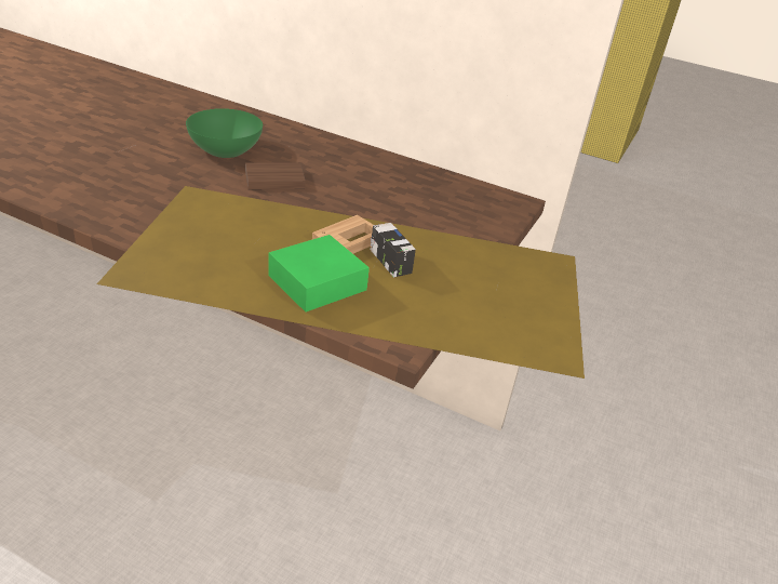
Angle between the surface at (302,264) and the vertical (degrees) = 90
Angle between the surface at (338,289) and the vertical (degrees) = 0
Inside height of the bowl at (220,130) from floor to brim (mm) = 49
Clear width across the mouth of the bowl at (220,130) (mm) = 137
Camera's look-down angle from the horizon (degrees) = 35
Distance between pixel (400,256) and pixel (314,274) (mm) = 140
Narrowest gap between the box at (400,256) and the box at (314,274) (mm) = 55
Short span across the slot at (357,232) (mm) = 28
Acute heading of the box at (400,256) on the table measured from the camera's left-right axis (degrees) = 63
